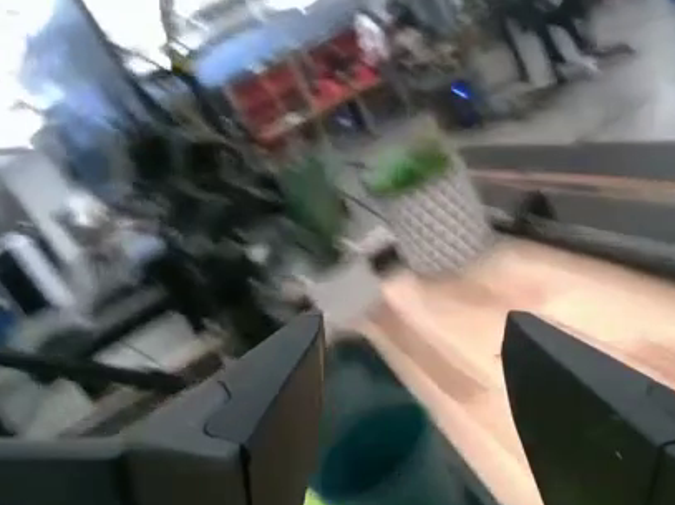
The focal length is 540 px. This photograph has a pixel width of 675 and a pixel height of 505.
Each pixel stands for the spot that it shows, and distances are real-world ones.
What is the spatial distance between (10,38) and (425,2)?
9.319 ft

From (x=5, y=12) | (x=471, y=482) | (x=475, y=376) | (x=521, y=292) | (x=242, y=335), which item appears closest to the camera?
(x=471, y=482)

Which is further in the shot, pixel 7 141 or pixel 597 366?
pixel 7 141

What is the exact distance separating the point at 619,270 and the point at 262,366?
1.984 ft

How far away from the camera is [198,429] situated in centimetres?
6.1

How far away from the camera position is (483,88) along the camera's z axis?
4161 mm

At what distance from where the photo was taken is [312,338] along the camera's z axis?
0.091m

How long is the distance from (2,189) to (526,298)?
3363 mm

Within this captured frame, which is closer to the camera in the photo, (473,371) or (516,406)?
(516,406)

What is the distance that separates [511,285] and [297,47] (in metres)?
3.712

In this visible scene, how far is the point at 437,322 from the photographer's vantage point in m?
0.667

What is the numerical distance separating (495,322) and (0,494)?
1.995 feet

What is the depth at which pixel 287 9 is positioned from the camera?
155.53 inches

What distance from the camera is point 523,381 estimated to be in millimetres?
92

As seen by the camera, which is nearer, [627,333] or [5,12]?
[627,333]

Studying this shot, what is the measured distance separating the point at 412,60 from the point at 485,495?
409.9cm

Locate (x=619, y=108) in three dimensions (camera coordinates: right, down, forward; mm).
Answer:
(1768, -904, 3245)

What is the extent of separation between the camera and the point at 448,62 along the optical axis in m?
4.130

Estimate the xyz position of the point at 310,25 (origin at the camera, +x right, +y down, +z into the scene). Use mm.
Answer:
(-193, -1700, 3998)

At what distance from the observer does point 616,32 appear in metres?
4.385

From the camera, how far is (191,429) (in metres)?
0.061

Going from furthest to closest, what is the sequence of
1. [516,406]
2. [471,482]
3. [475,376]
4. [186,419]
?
[475,376] > [471,482] > [516,406] > [186,419]

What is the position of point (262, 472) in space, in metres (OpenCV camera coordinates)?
(-0.009, 0.027, 0.065)
